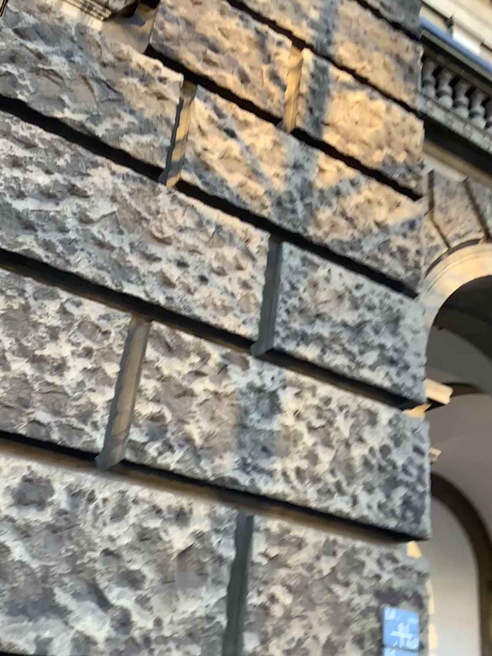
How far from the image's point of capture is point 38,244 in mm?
2045

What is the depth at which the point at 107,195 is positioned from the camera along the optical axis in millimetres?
2227

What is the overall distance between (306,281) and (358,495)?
802 mm

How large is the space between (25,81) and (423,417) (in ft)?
6.10

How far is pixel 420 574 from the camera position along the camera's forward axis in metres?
2.35

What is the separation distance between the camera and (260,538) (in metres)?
2.09

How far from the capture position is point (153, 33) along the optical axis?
2.61m

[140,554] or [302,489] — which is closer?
[140,554]

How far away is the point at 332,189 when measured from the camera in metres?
2.84

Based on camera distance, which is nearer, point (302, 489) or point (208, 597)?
point (208, 597)

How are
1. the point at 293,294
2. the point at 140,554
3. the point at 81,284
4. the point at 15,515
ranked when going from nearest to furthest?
the point at 15,515
the point at 140,554
the point at 81,284
the point at 293,294

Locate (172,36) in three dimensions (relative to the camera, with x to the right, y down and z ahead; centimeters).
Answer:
(-28, -113, 267)

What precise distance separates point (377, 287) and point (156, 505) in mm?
1308

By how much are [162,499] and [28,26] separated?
1.59 m

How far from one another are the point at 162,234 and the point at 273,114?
0.86m

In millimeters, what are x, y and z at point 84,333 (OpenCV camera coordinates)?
(-472, 15, 2030)

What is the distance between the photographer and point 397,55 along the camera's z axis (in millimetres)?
3452

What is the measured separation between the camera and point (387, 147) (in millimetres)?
3131

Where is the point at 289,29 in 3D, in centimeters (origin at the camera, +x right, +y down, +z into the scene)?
(20, -133, 308)

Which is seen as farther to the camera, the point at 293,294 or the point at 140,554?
the point at 293,294

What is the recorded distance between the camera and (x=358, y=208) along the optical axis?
2.88 meters

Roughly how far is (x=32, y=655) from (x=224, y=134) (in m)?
1.86

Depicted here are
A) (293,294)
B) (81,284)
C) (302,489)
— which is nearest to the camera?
(81,284)
